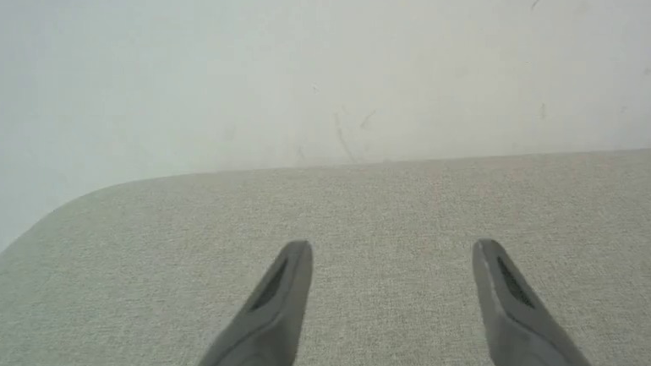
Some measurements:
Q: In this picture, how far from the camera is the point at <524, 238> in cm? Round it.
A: 26
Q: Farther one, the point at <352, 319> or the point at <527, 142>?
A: point at <527, 142>
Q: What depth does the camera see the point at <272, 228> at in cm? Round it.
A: 33
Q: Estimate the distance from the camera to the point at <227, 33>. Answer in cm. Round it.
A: 51
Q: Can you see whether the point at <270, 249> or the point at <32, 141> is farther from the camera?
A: point at <32, 141>
